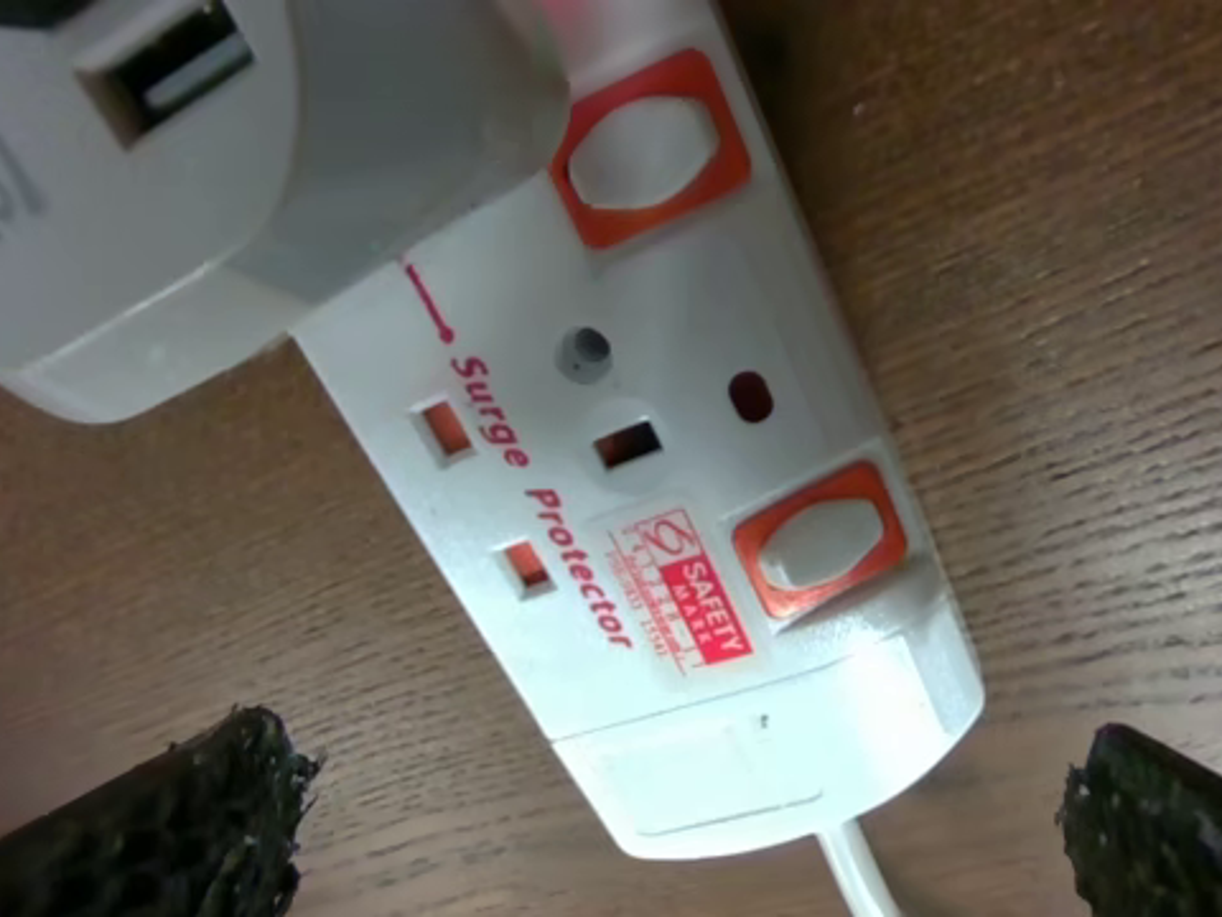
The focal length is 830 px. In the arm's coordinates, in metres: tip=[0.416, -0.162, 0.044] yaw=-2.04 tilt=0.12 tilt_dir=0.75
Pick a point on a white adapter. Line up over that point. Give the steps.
White adapter: at (189, 177)
Spot straight below the gripper: (711, 641)
Error right in the picture ≈ -0.039 m
Error up in the picture ≈ 0.063 m
Picture right, in the arm's axes = (cos(yaw), sin(yaw)) = (cos(-2.04), sin(-2.04)) = (-0.452, -0.892)
Picture up, in the arm's axes = (-sin(yaw), cos(yaw)) = (0.892, -0.452)
Move = error right × picture right + error up × picture up = -0.039 × (-0.452, -0.892) + 0.063 × (0.892, -0.452) = (0.074, 0.006) m
Goal = tip + move = (0.416, -0.162) + (0.074, 0.006) = (0.490, -0.156) m
Length of the move = √(0.074² + 0.006²) = 0.074 m
Already lined up (within 0.02 m)? 0.074 ≥ 0.02, so no
